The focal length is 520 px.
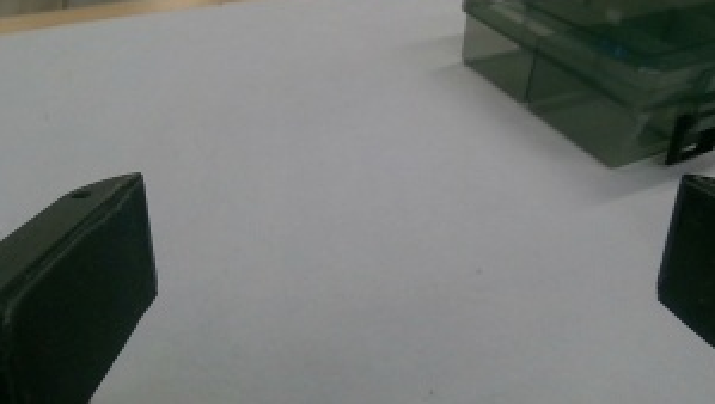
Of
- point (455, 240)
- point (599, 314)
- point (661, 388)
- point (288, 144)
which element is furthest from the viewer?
point (288, 144)

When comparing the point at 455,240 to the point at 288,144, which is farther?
the point at 288,144

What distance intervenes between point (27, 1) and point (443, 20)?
2.698 meters

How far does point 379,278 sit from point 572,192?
0.324ft

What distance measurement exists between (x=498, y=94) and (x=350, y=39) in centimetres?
11.1

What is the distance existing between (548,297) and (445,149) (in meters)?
0.093

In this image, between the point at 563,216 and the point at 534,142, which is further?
the point at 534,142

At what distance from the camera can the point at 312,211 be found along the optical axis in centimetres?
21.3

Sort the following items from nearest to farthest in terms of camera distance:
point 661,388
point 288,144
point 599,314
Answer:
1. point 661,388
2. point 599,314
3. point 288,144

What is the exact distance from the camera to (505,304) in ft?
0.585

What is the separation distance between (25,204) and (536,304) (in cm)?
20.4

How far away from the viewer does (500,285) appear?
0.185 meters

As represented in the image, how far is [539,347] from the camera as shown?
0.166m

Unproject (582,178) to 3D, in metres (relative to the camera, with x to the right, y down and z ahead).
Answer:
(0.101, -0.011, 0.233)

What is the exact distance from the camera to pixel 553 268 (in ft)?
0.628

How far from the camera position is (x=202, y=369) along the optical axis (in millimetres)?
158

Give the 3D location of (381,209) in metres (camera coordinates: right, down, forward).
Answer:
(0.010, 0.003, 0.215)

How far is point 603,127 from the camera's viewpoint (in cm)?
23.3

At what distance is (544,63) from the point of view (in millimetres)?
256

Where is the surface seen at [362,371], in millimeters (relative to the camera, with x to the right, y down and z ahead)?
(1, 51, 158)

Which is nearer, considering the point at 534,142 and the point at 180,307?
the point at 180,307

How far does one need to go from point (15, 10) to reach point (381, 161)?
2710 mm

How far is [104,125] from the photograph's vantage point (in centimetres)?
25.6
